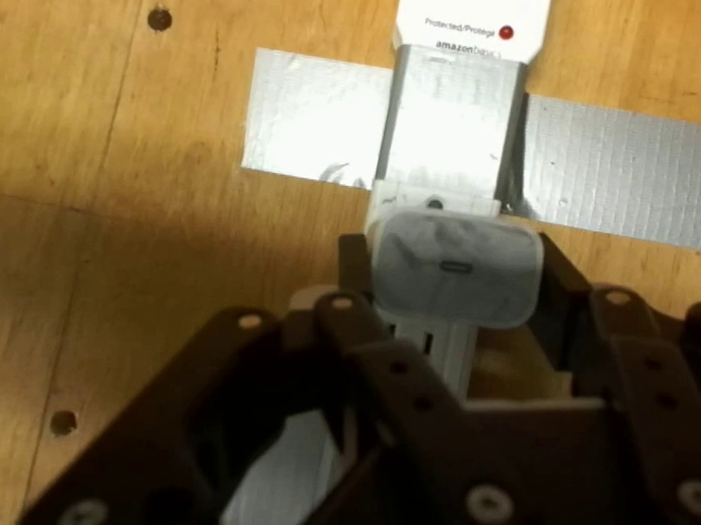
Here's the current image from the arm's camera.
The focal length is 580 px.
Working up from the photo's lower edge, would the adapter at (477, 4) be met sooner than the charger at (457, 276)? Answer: No
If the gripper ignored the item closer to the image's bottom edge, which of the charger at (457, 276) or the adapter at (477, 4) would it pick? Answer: The adapter
